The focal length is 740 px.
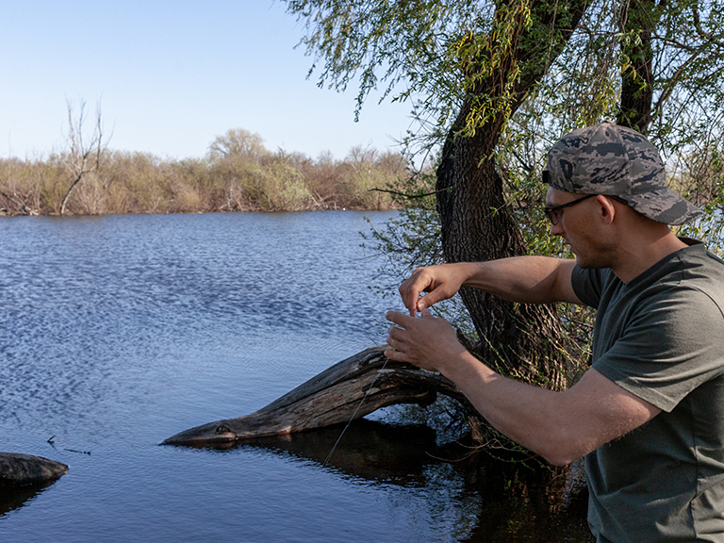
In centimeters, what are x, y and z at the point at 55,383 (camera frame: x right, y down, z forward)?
(-394, 144, 972)

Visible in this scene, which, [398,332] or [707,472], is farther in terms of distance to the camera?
[398,332]

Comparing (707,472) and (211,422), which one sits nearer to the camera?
(707,472)

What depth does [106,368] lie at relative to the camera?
1053 cm

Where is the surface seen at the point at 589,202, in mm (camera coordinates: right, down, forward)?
(599, -182, 1928)

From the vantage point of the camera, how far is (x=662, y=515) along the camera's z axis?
1866mm

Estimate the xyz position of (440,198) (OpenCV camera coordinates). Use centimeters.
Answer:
(73, -67, 681)

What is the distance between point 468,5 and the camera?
6025mm

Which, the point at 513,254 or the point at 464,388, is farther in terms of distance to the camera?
the point at 513,254

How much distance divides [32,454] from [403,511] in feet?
11.5

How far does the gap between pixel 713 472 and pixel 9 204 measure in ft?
177

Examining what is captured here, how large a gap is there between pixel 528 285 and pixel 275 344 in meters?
9.43

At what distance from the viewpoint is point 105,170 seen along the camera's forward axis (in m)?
54.2

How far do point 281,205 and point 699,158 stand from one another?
48950 millimetres

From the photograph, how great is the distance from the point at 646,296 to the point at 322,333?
11.0m

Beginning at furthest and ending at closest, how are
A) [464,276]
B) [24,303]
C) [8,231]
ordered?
1. [8,231]
2. [24,303]
3. [464,276]

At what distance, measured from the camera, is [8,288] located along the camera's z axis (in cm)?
1757

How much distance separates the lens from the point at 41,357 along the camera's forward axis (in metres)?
11.0

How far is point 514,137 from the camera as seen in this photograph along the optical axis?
19.4 feet

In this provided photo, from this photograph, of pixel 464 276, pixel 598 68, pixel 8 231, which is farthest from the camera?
pixel 8 231

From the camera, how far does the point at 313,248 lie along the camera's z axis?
88.5ft

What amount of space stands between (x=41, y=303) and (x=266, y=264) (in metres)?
7.58

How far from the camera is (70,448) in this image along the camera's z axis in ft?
24.4
